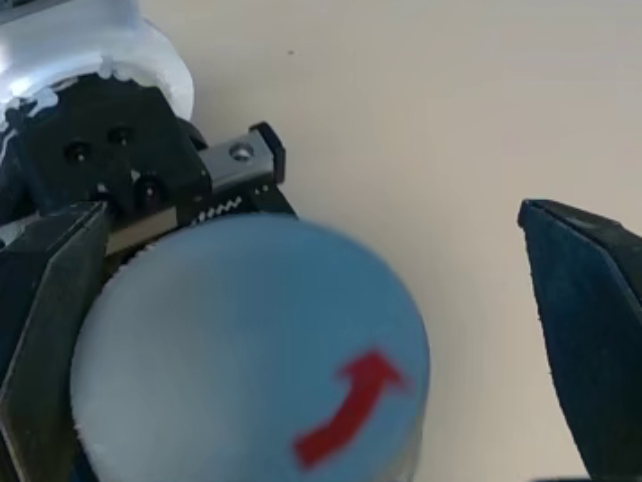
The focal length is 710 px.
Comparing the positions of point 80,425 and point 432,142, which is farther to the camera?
point 432,142

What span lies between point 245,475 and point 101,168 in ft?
0.28

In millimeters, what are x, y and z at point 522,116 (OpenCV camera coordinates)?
(125, -79, 450)

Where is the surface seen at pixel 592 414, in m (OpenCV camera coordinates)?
(0.037, 0.024, 0.103)

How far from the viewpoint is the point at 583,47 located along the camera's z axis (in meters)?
0.50

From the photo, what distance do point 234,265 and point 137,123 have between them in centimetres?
6.7

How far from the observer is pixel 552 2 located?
538 millimetres

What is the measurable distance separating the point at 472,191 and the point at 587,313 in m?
0.31

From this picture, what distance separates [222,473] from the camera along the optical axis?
0.09 metres

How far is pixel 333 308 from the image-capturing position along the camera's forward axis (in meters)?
0.11

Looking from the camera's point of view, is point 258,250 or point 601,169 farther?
point 601,169

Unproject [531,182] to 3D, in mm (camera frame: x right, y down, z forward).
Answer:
(119, -34, 413)

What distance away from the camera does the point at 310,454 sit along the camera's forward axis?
93 millimetres

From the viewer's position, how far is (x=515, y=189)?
0.41m

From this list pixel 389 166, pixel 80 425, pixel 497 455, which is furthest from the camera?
pixel 389 166

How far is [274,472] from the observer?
9.2cm

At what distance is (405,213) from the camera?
1.294 ft

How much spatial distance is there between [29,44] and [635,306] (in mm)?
138

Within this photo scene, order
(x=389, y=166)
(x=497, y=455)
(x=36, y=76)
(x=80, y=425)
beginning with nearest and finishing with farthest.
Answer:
(x=80, y=425)
(x=36, y=76)
(x=497, y=455)
(x=389, y=166)

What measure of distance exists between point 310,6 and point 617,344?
0.47m

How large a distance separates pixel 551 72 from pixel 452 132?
96 mm

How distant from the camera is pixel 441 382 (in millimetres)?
328
